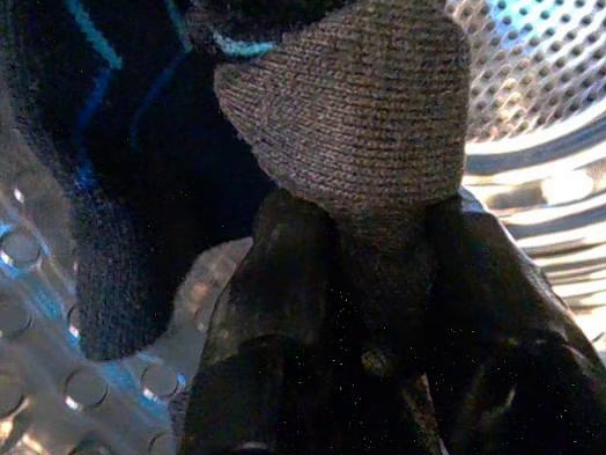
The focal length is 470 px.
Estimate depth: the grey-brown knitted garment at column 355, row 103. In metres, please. 0.059 metres
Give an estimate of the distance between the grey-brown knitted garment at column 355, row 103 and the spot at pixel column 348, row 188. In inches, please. 0.4 inches
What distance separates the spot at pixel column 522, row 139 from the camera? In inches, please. 16.6 inches
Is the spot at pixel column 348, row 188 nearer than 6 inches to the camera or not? yes
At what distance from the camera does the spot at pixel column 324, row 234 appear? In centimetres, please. 6.3 centimetres
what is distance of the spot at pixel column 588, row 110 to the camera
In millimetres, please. 397 millimetres
